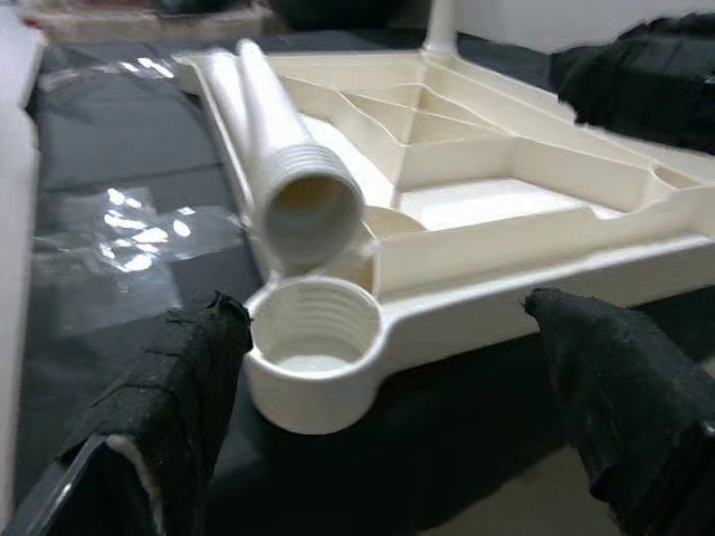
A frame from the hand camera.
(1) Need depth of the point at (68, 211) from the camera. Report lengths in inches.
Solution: 11.6 inches
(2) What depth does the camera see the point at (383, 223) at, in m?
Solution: 0.226 metres
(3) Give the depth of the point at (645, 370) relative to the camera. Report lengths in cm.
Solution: 6.6 centimetres
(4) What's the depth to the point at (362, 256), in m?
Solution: 0.202 metres
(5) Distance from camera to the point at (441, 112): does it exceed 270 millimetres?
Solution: yep
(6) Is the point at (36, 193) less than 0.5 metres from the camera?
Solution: yep
